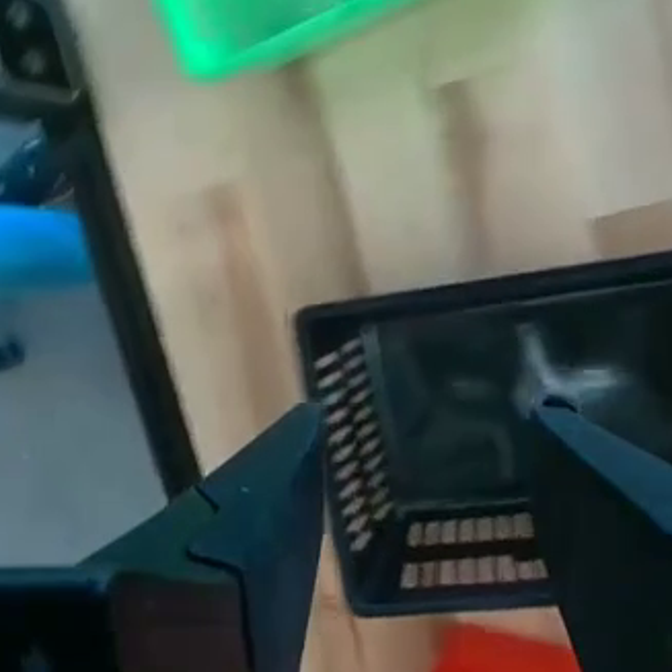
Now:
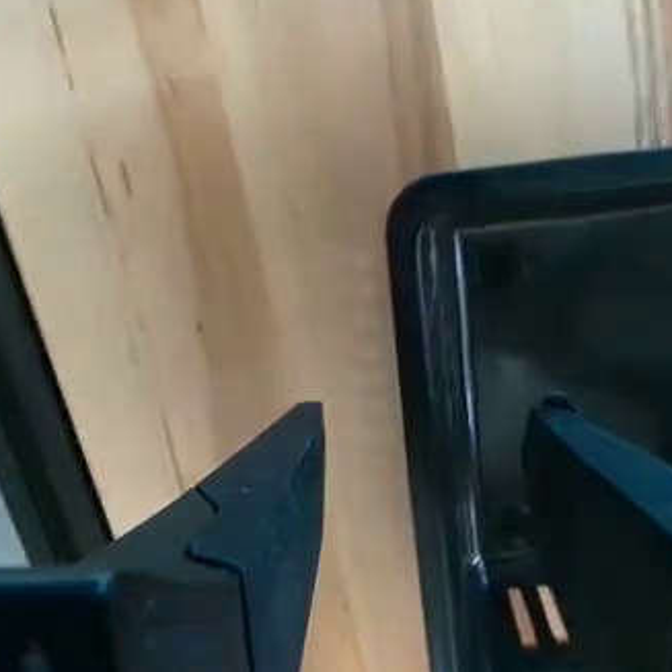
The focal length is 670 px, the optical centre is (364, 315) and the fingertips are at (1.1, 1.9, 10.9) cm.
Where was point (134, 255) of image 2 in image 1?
[216, 342]
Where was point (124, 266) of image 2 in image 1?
[212, 347]
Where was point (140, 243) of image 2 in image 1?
[219, 336]
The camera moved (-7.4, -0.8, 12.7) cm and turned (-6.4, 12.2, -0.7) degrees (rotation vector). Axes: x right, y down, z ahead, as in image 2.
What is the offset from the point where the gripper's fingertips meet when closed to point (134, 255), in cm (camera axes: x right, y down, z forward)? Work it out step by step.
Same point in image 1: (216, 342)
Lens distortion: small
Corrected for the turn = (216, 342) rotated by (6.4, -12.2, 0.7) degrees = (56, 263)
Disparity in x = 56 - 134 = -78 px
Pixels from centre = 56 - 364 = -308 px
Depth = (focal length · move right - pixels from centre · move ahead) / disparity = (670 · (-7.4) - (-308) · 12.7) / (-78) = (-4958 - (-3911.6)) / (-78) = -1046.4 / (-78) = 13.4 cm
Right of the camera = (x - centre x) · depth / focal length = (134 - 364) · 13.4 / 670 = -4.6 cm
Down from the camera = (y - centre y) · depth / focal length = (255 - 315) · 13.4 / 670 = -1.2 cm
From the fingertips = (right, down, depth) - fingertips = (-4.6, -1.2, 13.4) - (1.1, 1.9, 10.9) = (-5.7, -3.1, 2.5) cm
If I closed now, would that point be between the fingertips? no
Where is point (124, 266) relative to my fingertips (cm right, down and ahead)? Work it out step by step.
Same point in image 1: (212, 347)
Lens distortion: small
Corrected for the turn = (212, 347) rotated by (6.4, -12.2, 0.7) degrees = (51, 268)
Disparity in x = 51 - 124 = -73 px
Pixels from centre = 51 - 364 = -313 px
Depth = (focal length · move right - pixels from centre · move ahead) / disparity = (670 · (-7.4) - (-313) · 12.7) / (-73) = (-4958 - (-3975.1)) / (-73) = -982.9 / (-73) = 13.5 cm
Right of the camera = (x - centre x) · depth / focal length = (124 - 364) · 13.5 / 670 = -4.8 cm
Down from the camera = (y - centre y) · depth / focal length = (266 - 315) · 13.5 / 670 = -1.0 cm
From the fingertips = (right, down, depth) - fingertips = (-4.8, -1.0, 13.5) - (1.1, 1.9, 10.9) = (-5.9, -2.9, 2.6) cm
If I closed now, would that point be between the fingertips? no
